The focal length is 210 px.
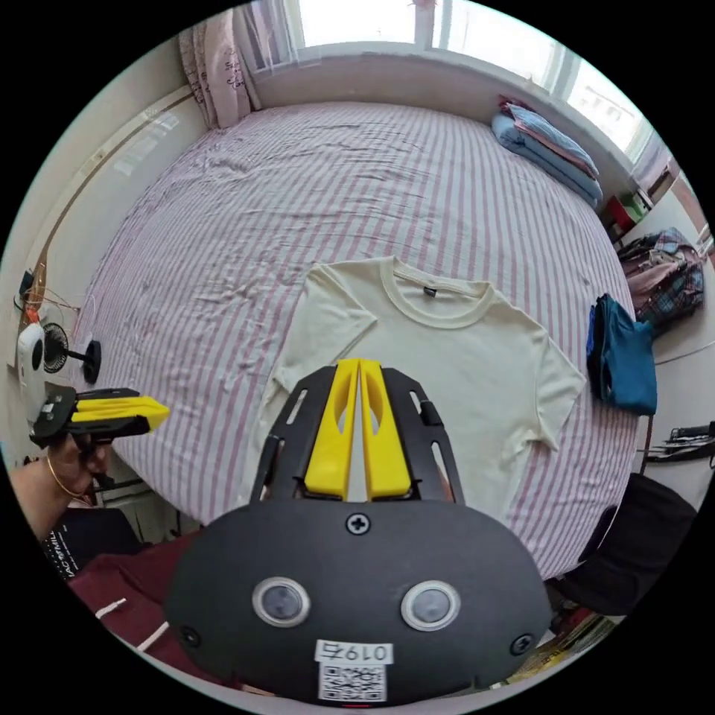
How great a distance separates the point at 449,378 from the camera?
0.399 meters

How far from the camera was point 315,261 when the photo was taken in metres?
0.478

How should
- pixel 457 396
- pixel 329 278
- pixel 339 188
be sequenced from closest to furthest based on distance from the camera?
1. pixel 457 396
2. pixel 329 278
3. pixel 339 188

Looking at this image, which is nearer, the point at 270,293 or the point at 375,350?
the point at 375,350

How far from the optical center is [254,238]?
0.508 metres

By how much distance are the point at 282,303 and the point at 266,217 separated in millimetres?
334

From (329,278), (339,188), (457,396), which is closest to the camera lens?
(457,396)

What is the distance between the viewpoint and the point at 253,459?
0.387 metres

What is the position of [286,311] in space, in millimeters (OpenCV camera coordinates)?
(-169, -118, 455)

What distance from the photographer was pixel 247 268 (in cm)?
49.0

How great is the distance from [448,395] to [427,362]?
0.079 metres

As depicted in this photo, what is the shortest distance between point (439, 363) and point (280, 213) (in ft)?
2.035

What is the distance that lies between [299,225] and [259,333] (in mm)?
333

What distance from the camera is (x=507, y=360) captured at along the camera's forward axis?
0.396 metres

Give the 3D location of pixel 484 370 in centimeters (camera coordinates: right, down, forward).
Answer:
(26.4, 1.6, 39.8)

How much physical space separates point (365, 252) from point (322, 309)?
183 millimetres

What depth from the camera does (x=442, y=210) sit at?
0.479 m

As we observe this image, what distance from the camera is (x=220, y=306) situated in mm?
476

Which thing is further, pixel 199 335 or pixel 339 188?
pixel 339 188

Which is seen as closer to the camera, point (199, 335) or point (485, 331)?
point (485, 331)

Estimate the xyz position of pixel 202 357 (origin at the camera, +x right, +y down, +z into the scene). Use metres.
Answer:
(-0.404, -0.013, 0.448)

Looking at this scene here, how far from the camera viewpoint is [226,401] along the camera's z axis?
42.5cm

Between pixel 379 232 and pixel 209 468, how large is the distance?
2.406 feet
